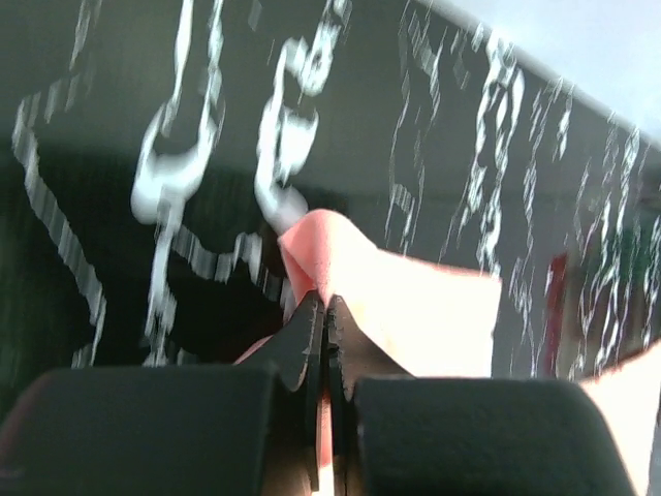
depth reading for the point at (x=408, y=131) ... 182 mm
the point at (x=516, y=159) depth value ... 241 mm
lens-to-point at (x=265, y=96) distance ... 139 mm
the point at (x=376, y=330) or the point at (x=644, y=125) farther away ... the point at (x=644, y=125)
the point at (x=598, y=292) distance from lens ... 342 mm
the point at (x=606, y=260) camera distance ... 346 mm
